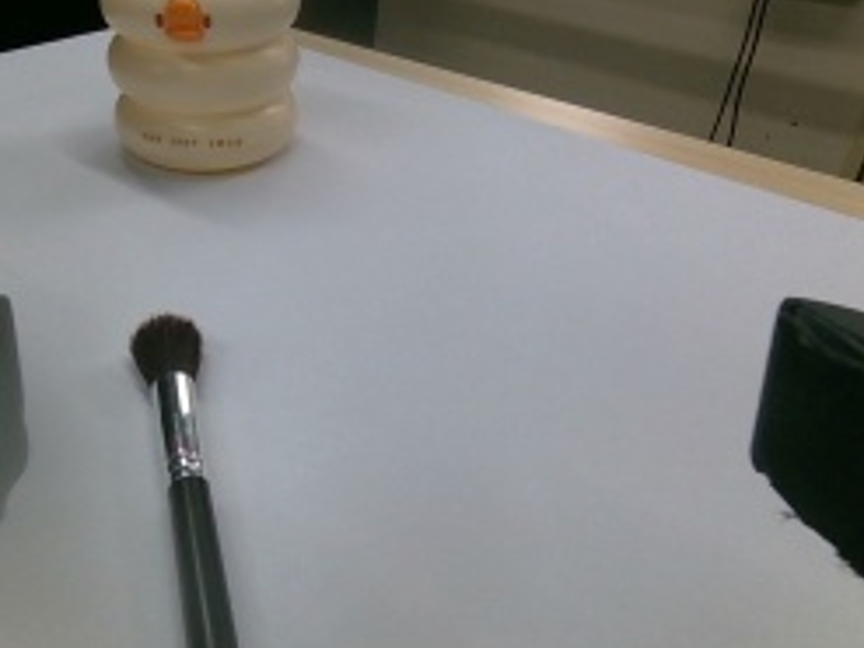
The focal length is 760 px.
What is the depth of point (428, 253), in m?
0.338
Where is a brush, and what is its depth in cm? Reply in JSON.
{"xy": [183, 502], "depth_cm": 20.6}
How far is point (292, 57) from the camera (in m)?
0.401
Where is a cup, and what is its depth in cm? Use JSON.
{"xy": [204, 57], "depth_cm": 36.8}
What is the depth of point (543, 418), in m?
0.249
